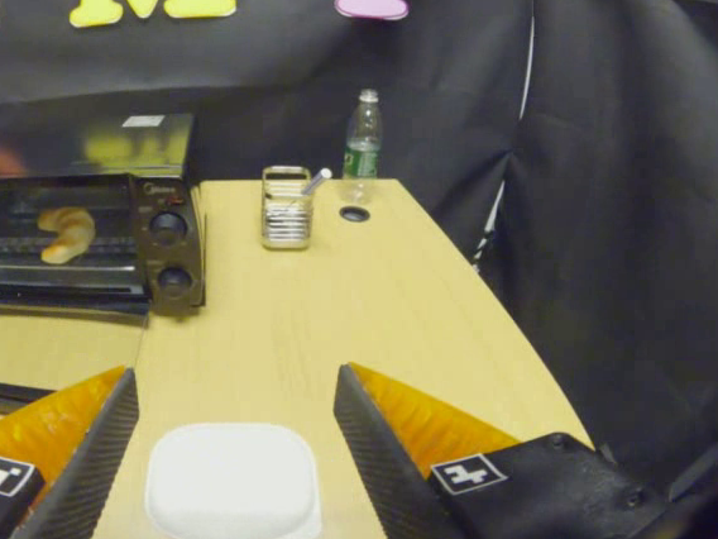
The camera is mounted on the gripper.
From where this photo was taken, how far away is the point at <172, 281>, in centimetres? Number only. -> 41.2
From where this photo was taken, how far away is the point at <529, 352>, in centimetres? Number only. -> 49.3
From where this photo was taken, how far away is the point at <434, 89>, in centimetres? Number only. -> 90.0
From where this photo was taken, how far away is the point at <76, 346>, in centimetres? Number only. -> 37.1
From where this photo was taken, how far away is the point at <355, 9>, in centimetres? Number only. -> 72.0
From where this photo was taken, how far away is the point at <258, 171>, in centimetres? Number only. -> 87.9
